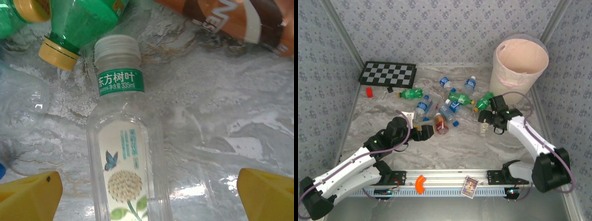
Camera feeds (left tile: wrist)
From the viewpoint of this photo, the spot at (247, 83) is 16.6 cm away.
From the lens, the green bottle at (78, 23) is about 14.0 cm away.
As the crow flies, the green bottle at (78, 23) to the spot at (281, 109) is 19.0 cm.
Comparing the spot at (281, 109) with the spot at (24, 116), the nearer to the camera is the spot at (281, 109).
The distance from the camera to the spot at (278, 118) is 16.3 cm.
The scene depth at the spot at (195, 144) is 17.5 cm.
The distance separating the spot at (171, 181) and the spot at (247, 83) is roughly 11.9 cm.
